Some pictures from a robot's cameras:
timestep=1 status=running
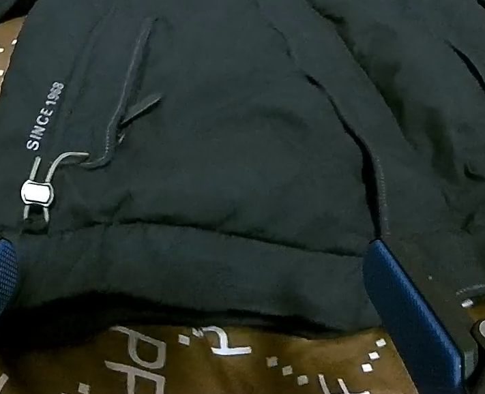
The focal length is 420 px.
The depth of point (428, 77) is 26.6 centimetres.
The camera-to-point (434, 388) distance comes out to 7.7 centimetres.
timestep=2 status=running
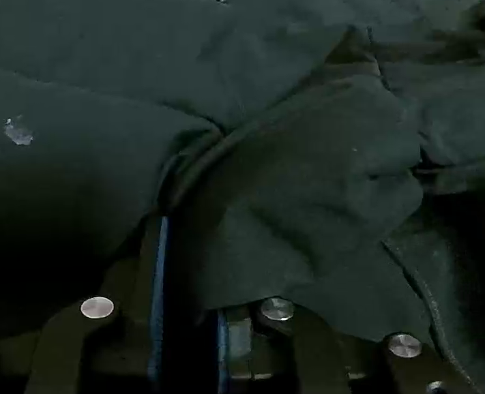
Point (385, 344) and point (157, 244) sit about 5.9 centimetres from each other.
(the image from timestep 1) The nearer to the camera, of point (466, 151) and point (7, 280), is point (7, 280).
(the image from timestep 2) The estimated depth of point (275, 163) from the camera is 11.2 centimetres.
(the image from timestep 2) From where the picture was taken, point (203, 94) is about 17.1 centimetres away.
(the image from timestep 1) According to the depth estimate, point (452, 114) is 24.4 centimetres from the camera.
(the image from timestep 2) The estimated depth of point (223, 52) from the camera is 18.9 centimetres.
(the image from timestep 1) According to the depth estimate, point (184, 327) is 16.5 centimetres from the camera.
